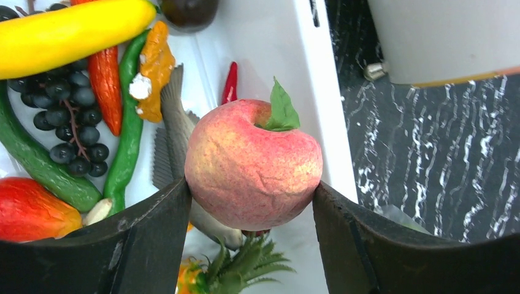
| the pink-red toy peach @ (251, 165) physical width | 6.2cm. |
